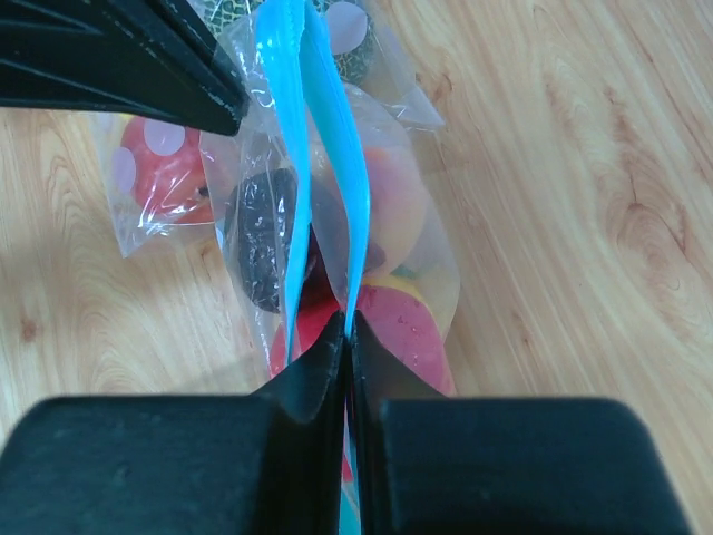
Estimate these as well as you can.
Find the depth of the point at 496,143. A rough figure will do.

about 31 centimetres

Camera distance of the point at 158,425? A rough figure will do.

about 3 centimetres

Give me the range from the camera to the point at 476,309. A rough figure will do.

about 29 centimetres

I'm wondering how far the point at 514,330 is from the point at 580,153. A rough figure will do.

about 13 centimetres

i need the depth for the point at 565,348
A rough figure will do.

about 28 centimetres

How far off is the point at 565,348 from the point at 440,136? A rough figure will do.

about 17 centimetres

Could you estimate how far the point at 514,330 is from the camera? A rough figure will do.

about 28 centimetres

